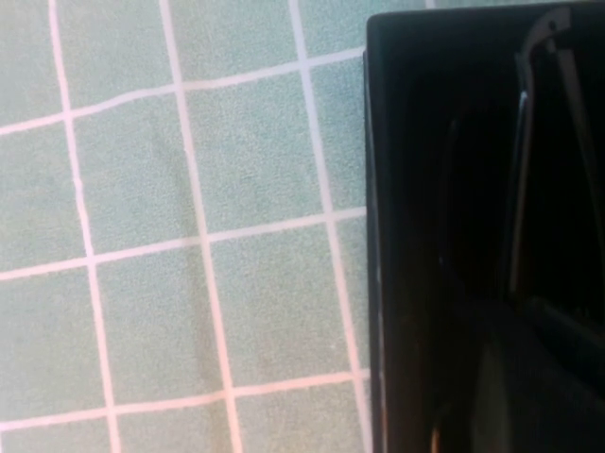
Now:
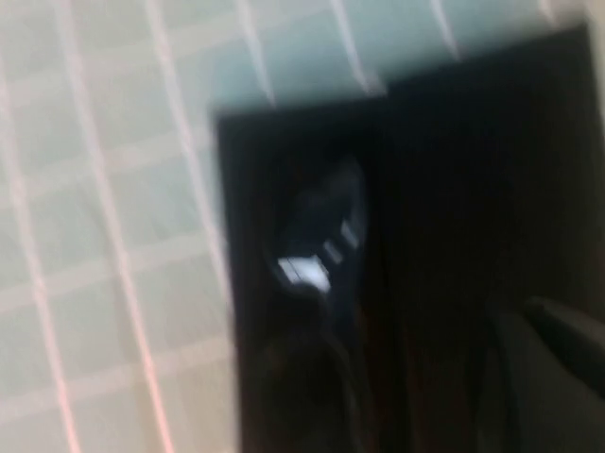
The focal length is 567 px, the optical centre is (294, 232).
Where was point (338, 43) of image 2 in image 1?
out of view
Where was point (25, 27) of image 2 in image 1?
out of view
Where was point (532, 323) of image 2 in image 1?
on the gripper
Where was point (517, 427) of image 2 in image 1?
on the gripper
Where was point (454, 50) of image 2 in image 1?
out of view
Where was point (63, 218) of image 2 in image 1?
[124, 154]
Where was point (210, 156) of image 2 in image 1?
[334, 89]
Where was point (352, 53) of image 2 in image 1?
out of view
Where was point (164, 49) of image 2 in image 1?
out of view
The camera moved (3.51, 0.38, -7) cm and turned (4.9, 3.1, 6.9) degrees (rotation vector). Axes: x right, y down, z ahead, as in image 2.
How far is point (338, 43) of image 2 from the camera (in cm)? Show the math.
Same point in image 1: out of view, so can't triangulate
Depth: about 25.2 cm
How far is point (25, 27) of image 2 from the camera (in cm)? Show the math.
Same point in image 1: out of view, so can't triangulate
Depth: about 27.0 cm
